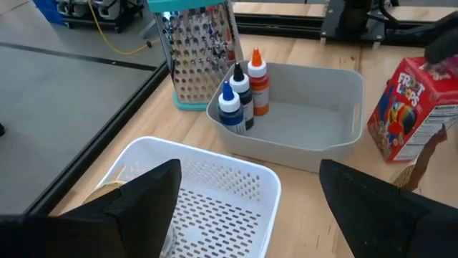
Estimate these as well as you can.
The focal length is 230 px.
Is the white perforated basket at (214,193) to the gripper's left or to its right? Left.
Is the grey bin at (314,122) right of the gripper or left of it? Right.
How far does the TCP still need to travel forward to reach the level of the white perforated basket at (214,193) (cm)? About 17.5 centimetres.
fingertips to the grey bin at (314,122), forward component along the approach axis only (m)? About 0.266 metres.
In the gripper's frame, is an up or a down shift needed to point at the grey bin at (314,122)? Down.
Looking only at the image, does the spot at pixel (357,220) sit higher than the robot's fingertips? No.
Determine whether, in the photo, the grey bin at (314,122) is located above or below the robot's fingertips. Above.
